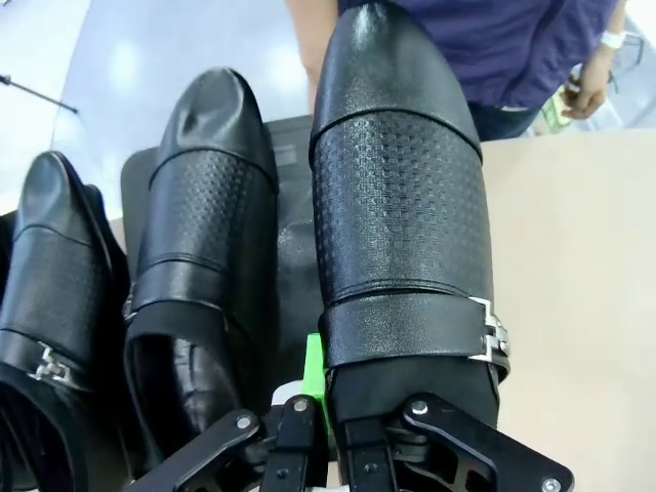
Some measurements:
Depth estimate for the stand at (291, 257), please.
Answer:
24.9 centimeters
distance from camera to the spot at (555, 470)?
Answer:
6.7 centimeters
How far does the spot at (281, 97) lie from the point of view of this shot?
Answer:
141.6 centimeters
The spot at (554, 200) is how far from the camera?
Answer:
34.8 centimeters
